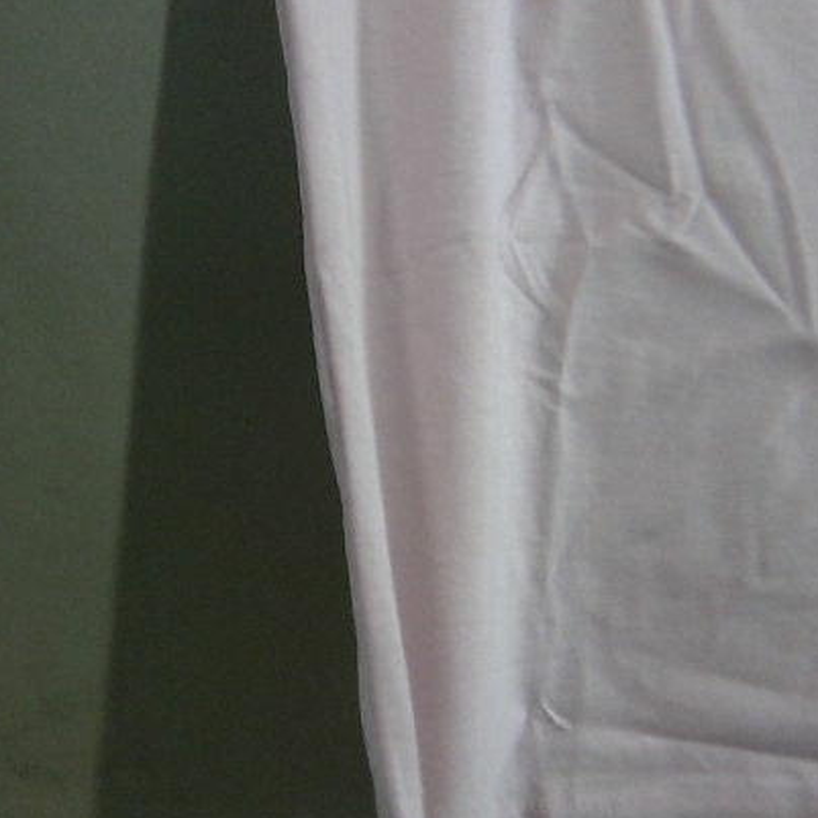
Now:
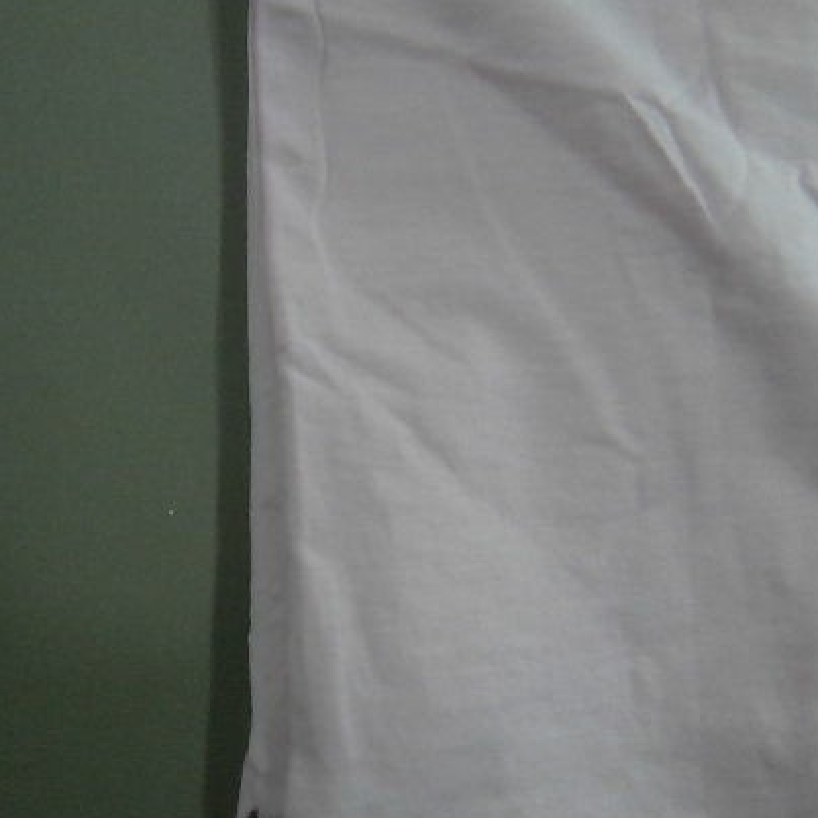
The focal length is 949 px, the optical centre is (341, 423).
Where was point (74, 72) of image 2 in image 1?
out of view
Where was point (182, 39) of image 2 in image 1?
out of view
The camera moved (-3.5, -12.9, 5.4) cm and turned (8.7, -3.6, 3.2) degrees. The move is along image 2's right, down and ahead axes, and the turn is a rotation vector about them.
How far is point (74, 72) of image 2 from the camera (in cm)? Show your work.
In image 1: out of view, so can't triangulate
Depth by eye ≈ 20.6 cm
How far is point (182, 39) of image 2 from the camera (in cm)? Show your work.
In image 1: out of view, so can't triangulate
Depth by eye ≈ 21.0 cm
